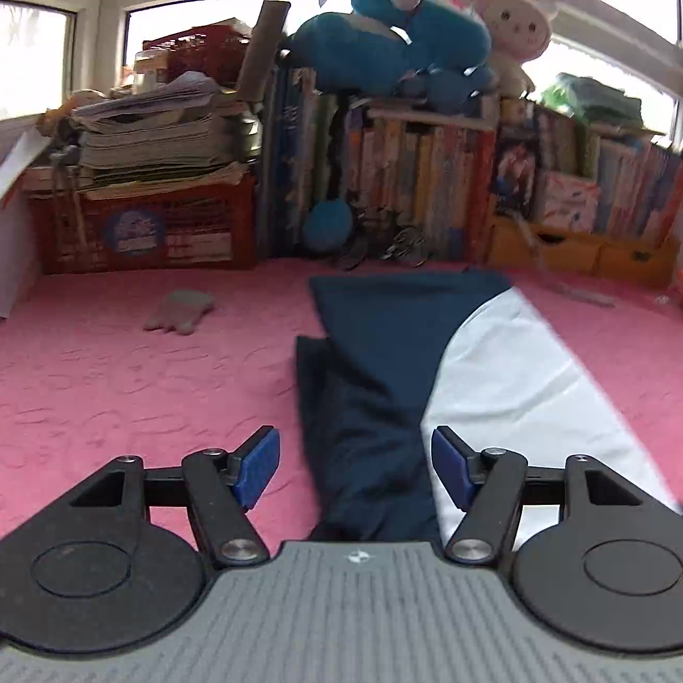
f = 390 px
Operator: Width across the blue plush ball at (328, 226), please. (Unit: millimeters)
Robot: 71 millimeters
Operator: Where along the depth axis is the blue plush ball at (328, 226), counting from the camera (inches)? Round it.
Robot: 21 inches
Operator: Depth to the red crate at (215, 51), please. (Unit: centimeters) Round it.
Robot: 41 centimeters
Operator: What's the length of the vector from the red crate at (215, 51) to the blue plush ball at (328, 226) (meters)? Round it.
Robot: 0.31 meters
